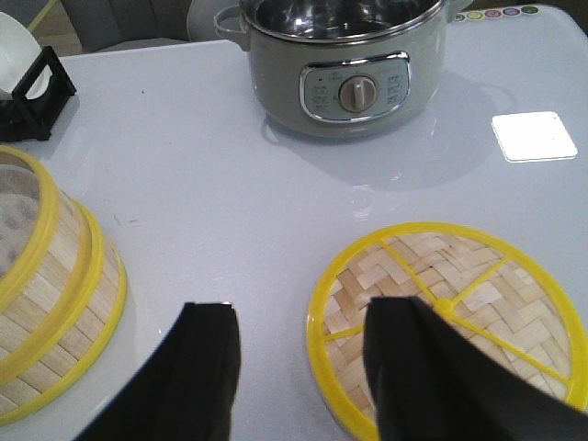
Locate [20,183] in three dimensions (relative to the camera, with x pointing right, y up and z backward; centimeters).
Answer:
(-25.0, 2.5, -42.2)

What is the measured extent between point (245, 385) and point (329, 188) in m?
0.235

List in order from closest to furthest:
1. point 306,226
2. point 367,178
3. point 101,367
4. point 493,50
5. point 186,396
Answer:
1. point 186,396
2. point 101,367
3. point 306,226
4. point 367,178
5. point 493,50

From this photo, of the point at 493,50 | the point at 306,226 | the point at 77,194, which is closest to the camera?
the point at 306,226

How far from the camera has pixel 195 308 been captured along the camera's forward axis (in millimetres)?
107

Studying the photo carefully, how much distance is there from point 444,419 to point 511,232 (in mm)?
426

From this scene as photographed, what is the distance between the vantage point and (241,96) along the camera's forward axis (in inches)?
25.93

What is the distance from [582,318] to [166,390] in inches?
16.37

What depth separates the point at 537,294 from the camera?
38.0 cm

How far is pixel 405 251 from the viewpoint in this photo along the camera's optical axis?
1.365 ft

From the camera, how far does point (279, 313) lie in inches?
16.61

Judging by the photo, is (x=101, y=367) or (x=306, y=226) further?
(x=306, y=226)

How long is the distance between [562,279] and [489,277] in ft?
0.275

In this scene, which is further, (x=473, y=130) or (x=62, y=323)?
(x=473, y=130)

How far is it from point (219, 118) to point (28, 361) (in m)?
0.383

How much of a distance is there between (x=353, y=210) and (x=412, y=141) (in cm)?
13.3

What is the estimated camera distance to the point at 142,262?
1.574 ft

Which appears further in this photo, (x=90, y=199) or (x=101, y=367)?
(x=90, y=199)

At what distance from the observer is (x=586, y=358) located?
34.5 centimetres

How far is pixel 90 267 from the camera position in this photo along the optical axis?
398 mm

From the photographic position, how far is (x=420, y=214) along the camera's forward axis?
480 millimetres

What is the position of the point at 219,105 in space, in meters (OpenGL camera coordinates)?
(-0.103, 0.151, -0.651)

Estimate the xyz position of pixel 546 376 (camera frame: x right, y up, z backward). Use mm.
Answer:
(187, -122, -335)
